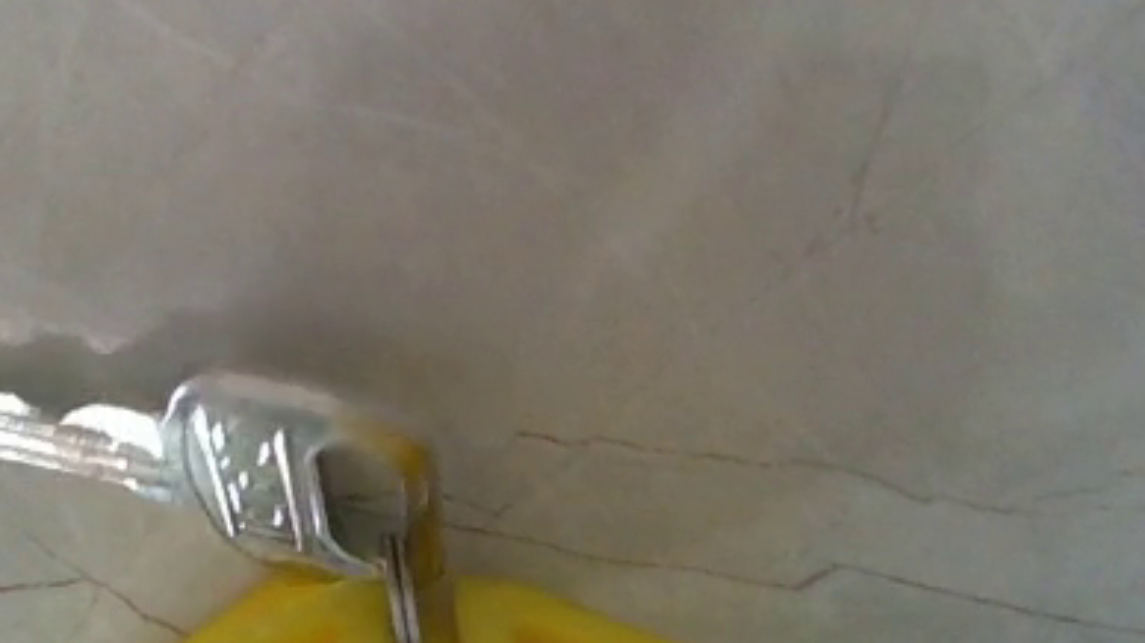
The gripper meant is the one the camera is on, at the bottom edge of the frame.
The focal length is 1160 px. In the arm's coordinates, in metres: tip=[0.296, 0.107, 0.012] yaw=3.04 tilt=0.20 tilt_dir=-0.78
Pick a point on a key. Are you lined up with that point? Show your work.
Key: at (249, 455)
Going straight down, the gripper lands at: (429, 614)
Error right in the image ~ -0.014 m
Error up in the image ~ 0.016 m
Image right, in the arm's axes = (cos(yaw), sin(yaw)) = (cos(3.04), sin(3.04)) = (-0.995, 0.101)
Image up, in the arm's axes = (-sin(yaw), cos(yaw)) = (-0.101, -0.995)
Move = error right * image right + error up * image up = -0.014 * (-0.995, 0.101) + 0.016 * (-0.101, -0.995) = (0.012, -0.017) m
Goal = tip + move = (0.296, 0.107) + (0.012, -0.017) = (0.308, 0.090) m
Distance to move = sqrt(0.012**2 + (-0.017)**2) = 0.021 m
Lined up (within 0.02 m)? 0.021 >= 0.02, so no
